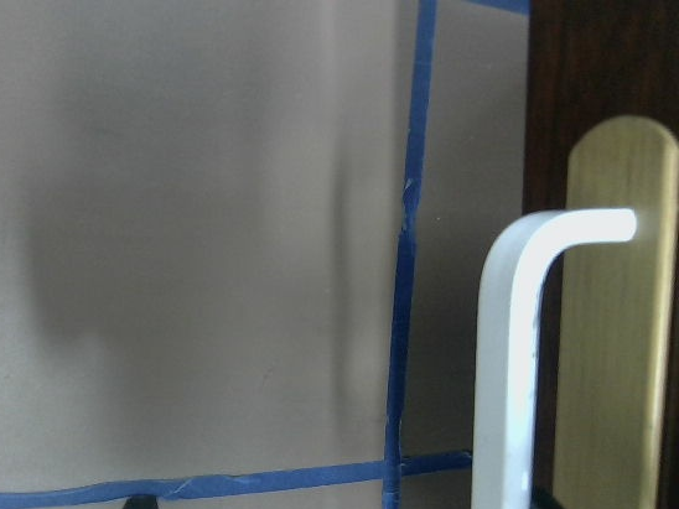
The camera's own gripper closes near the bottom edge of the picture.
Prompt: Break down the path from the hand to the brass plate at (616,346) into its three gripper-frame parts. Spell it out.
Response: right: seventy-five millimetres, up: forty-six millimetres, back: two millimetres

